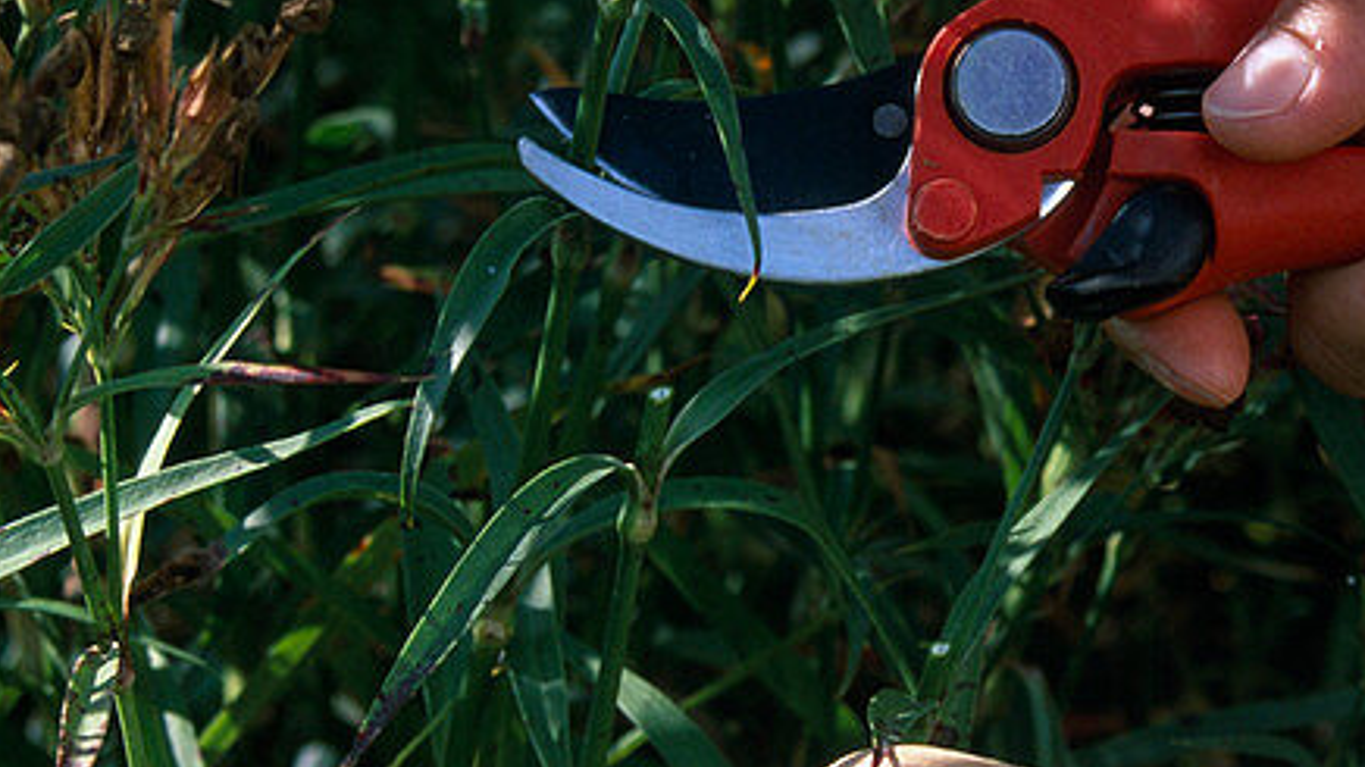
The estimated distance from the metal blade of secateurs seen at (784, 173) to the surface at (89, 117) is 10.8 cm.
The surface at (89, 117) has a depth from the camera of 54.6 cm.
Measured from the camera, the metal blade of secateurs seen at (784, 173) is 61.7 cm away.
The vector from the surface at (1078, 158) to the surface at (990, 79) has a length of 1.7 cm.
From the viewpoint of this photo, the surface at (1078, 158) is 61.4 cm away.
